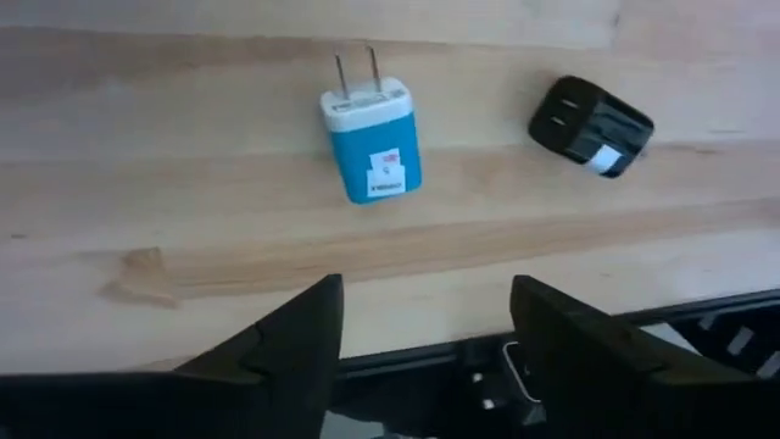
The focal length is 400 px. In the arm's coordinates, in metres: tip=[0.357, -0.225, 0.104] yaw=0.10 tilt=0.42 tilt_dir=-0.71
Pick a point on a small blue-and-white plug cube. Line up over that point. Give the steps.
Small blue-and-white plug cube: at (371, 144)
Spot straight below the gripper: (376, 187)
Offset right in the picture ≈ -0.001 m
Offset up in the picture ≈ 0.018 m
Picture right, in the arm's axes = (cos(yaw), sin(yaw)) = (cos(0.10), sin(0.10)) = (0.995, 0.100)
Picture up, in the arm's axes = (-sin(yaw), cos(yaw)) = (-0.100, 0.995)
Move = offset right * picture right + offset up * picture up = -0.001 * (0.995, 0.100) + 0.018 * (-0.100, 0.995) = (-0.003, 0.018) m
Target = tip + move = (0.357, -0.225) + (-0.003, 0.018) = (0.354, -0.207) m
Distance to move = sqrt((-0.003)^2 + 0.018^2) = 0.018 m
Lined up already (within 0.02 m)? 0.018 < 0.02, so yes
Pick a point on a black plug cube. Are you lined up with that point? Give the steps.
Black plug cube: at (590, 110)
Spot straight below the gripper: (376, 187)
Offset right in the picture ≈ 0.092 m
Offset up in the picture ≈ 0.021 m
Picture right, in the arm's axes = (cos(yaw), sin(yaw)) = (cos(0.10), sin(0.10)) = (0.995, 0.100)
Picture up, in the arm's axes = (-sin(yaw), cos(yaw)) = (-0.100, 0.995)
Move = offset right * picture right + offset up * picture up = 0.092 * (0.995, 0.100) + 0.021 * (-0.100, 0.995) = (0.089, 0.030) m
Target = tip + move = (0.357, -0.225) + (0.089, 0.030) = (0.446, -0.195) m
Distance to move = sqrt(0.089^2 + 0.030^2) = 0.094 m
Lined up (within 0.02 m)? 0.094 >= 0.02, so no
